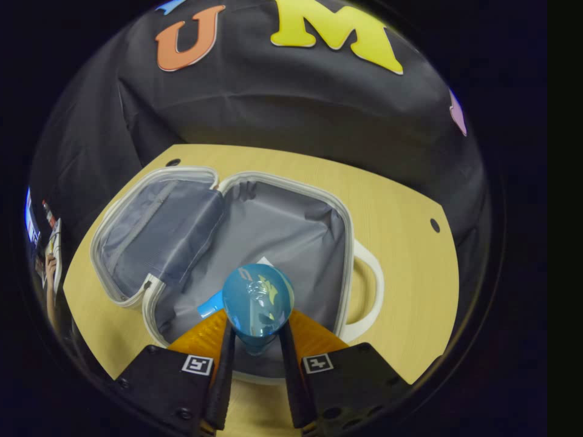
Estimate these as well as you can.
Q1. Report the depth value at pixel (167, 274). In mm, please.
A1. 201 mm

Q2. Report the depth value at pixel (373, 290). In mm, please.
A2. 293 mm

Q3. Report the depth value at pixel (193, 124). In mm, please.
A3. 564 mm

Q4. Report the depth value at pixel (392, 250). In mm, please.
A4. 358 mm

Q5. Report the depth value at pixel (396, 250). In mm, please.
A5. 357 mm

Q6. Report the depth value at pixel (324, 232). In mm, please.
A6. 333 mm

